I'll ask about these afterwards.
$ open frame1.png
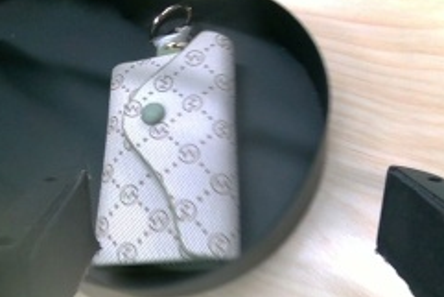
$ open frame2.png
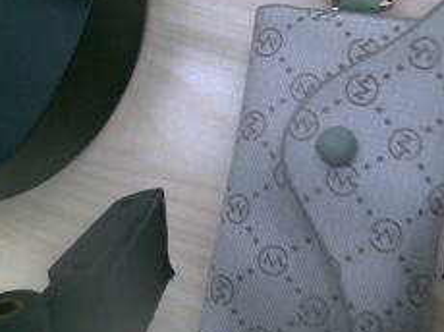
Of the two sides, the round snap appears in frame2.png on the right.
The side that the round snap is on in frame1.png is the left.
